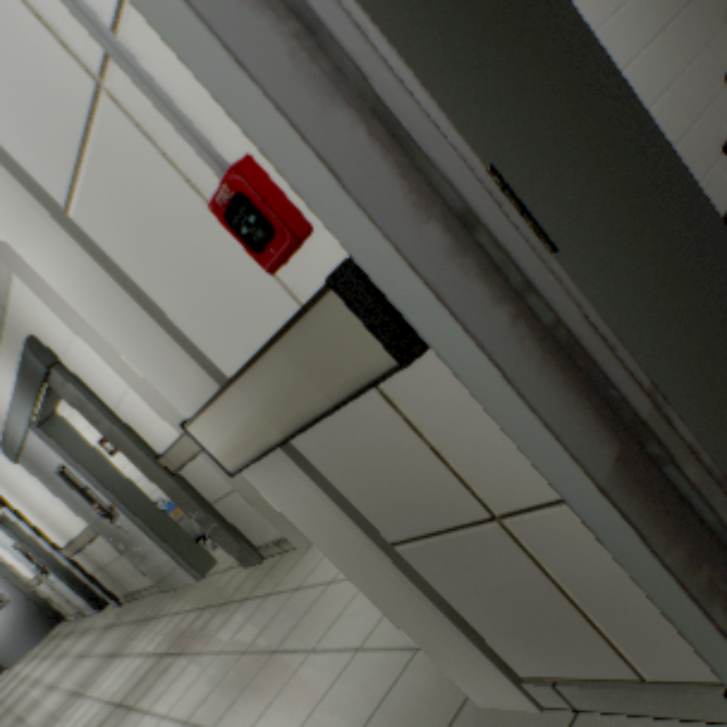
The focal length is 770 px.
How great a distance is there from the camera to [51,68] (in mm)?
1432

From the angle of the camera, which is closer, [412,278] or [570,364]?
[412,278]

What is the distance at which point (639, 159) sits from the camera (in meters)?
1.41

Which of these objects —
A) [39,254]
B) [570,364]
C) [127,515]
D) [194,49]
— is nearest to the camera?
[194,49]

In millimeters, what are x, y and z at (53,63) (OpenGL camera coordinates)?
(-499, 473, -1418)

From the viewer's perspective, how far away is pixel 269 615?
15.1ft

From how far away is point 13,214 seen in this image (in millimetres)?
1816

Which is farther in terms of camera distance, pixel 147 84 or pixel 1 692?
pixel 1 692

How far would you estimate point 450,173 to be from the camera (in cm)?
119

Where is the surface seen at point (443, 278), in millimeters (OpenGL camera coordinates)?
(122, 116, -1159)

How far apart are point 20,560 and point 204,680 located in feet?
34.6

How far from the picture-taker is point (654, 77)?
3.04 m

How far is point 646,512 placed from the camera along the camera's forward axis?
120 centimetres

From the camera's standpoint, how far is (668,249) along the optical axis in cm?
140

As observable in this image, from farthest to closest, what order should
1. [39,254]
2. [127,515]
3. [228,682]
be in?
[127,515], [228,682], [39,254]

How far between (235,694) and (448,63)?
3.44 metres

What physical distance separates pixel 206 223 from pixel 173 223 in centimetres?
10

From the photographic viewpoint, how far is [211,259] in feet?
4.91

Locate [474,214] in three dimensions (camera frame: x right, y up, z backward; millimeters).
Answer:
(170, 212, -1187)

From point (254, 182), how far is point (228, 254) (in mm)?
245

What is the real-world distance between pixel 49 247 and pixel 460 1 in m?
1.02

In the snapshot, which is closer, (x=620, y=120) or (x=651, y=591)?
(x=651, y=591)

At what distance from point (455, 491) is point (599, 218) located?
56 cm
